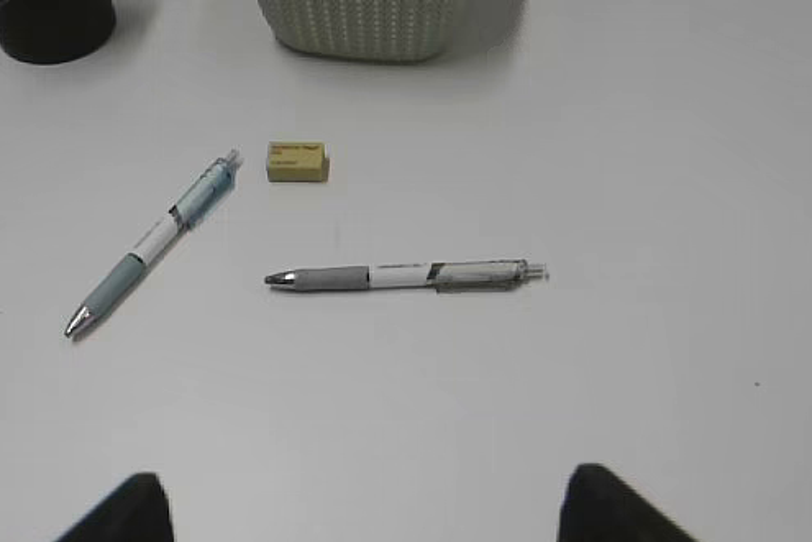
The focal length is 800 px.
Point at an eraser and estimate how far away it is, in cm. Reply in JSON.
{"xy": [296, 163], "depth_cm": 45.4}
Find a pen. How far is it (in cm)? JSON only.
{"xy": [215, 181], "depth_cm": 45.1}
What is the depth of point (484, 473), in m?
0.36
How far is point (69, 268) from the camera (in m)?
0.43
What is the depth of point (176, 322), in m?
0.41
